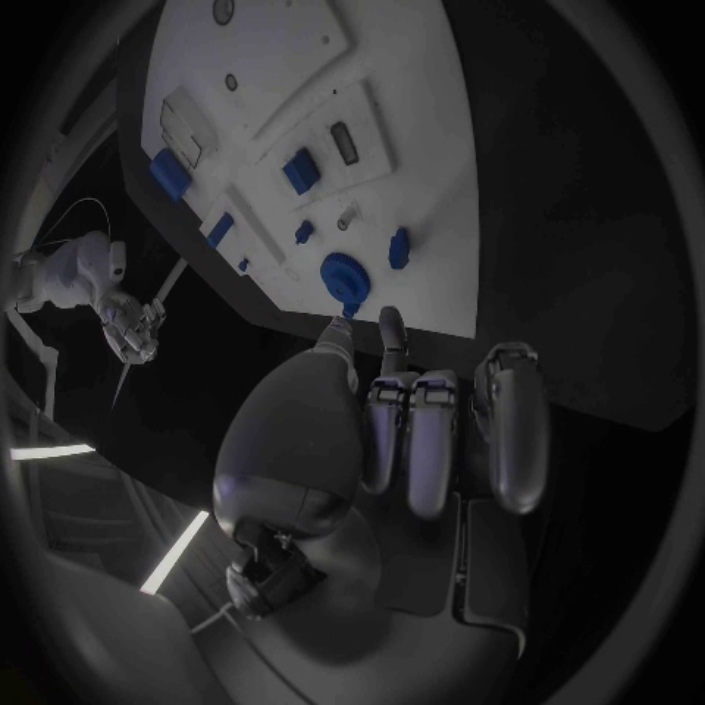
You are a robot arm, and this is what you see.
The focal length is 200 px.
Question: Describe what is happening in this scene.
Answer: A robot hand with several dark fingers reaches toward a pale work surface that holds a number of blue parts and some pale recessed pieces. Another robot hand is visible off to the left, and bright strip lights show in the lower left.

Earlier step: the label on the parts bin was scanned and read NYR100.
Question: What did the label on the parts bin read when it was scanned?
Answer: NYR100

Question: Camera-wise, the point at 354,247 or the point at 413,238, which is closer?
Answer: the point at 413,238

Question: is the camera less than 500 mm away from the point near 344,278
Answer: yes

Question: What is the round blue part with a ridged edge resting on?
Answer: It is resting on the pale work surface.

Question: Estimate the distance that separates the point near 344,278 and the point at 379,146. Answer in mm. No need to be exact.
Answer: 121 mm

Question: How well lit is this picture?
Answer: The picture is dim overall, with very dark areas around the edges.

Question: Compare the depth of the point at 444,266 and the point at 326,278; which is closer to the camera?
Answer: the point at 444,266

